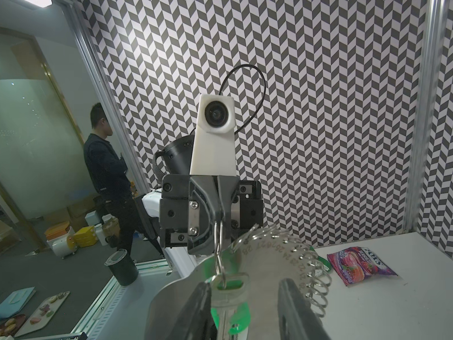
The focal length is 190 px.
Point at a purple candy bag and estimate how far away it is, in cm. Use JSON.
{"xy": [359, 263], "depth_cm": 62.2}
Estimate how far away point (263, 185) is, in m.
0.684
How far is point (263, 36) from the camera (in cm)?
52.5
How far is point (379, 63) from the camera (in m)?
0.546
